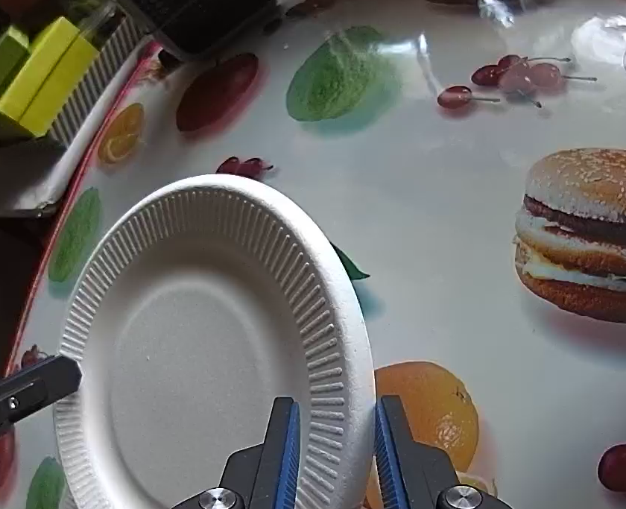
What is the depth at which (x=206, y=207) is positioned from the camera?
173 millimetres

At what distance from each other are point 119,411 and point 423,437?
134 mm

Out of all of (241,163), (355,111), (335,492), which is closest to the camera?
(335,492)

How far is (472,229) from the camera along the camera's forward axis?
0.642ft

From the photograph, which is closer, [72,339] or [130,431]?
[130,431]

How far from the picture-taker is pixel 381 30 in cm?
28.7

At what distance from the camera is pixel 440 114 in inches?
9.11

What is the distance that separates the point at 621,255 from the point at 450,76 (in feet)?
0.46

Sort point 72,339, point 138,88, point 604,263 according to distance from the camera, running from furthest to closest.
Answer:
point 138,88 → point 72,339 → point 604,263

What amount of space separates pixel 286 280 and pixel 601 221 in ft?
0.44

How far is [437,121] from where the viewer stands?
230mm

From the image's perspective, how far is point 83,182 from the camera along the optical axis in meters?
0.41

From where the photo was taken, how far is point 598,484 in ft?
0.41

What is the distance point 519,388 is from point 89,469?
192mm

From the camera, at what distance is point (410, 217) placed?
0.700 feet

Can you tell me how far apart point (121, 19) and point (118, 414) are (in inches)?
21.76

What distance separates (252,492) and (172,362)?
109 millimetres

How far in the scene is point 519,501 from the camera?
0.454ft

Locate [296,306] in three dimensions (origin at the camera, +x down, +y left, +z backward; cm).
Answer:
(1.6, 0.5, -14.4)

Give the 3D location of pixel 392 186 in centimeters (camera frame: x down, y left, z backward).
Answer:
(-3.4, -4.0, -22.7)

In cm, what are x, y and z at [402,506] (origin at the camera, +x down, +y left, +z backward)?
(4.5, -1.6, -7.2)

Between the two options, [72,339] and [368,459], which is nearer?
[368,459]

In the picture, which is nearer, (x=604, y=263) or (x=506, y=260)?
(x=604, y=263)
